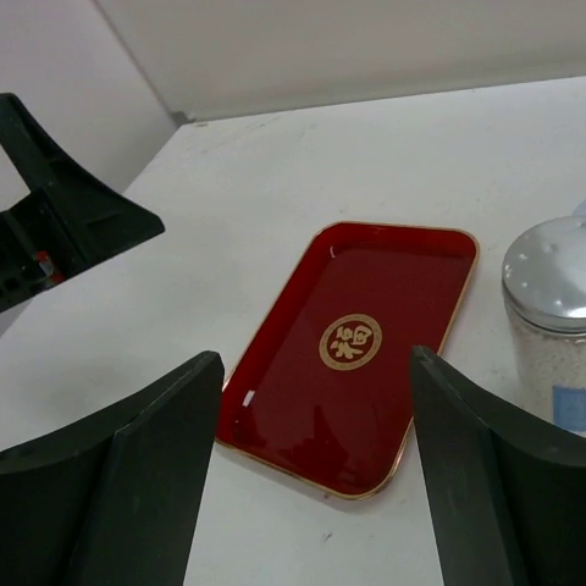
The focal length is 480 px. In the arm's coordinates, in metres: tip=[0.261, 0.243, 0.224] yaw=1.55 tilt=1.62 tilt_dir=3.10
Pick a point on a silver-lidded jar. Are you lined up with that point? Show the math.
Silver-lidded jar: at (575, 320)
Going straight down, the gripper lands at: (449, 543)
Gap right in the image ≈ 0.085 m
Gap up in the image ≈ 0.033 m
Image right, in the arm's axes = (cos(yaw), sin(yaw)) = (cos(1.55), sin(1.55)) = (0.021, 1.000)
Image up, in the arm's axes = (-sin(yaw), cos(yaw)) = (-1.000, 0.021)
Move = gap right × image right + gap up × image up = 0.085 × (0.021, 1.000) + 0.033 × (-1.000, 0.021) = (-0.031, 0.086) m
Target = tip + move = (0.261, 0.243) + (-0.031, 0.086) = (0.230, 0.329) m
Distance to move = √((-0.031)² + 0.086²) = 0.091 m
Lined up (within 0.02 m)? 0.091 ≥ 0.02, so no
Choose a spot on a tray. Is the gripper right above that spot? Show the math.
Tray: at (354, 348)
Going straight down, the gripper lands at: (449, 543)
Gap right in the image ≈ -0.052 m
Gap up in the image ≈ 0.155 m
Image right, in the arm's axes = (cos(yaw), sin(yaw)) = (cos(1.55), sin(1.55)) = (0.021, 1.000)
Image up, in the arm's axes = (-sin(yaw), cos(yaw)) = (-1.000, 0.021)
Move = gap right × image right + gap up × image up = -0.052 × (0.021, 1.000) + 0.155 × (-1.000, 0.021) = (-0.156, -0.049) m
Target = tip + move = (0.261, 0.243) + (-0.156, -0.049) = (0.105, 0.194) m
Distance to move = √((-0.156)² + (-0.049)²) = 0.164 m
Lined up (within 0.02 m)? 0.164 ≥ 0.02, so no
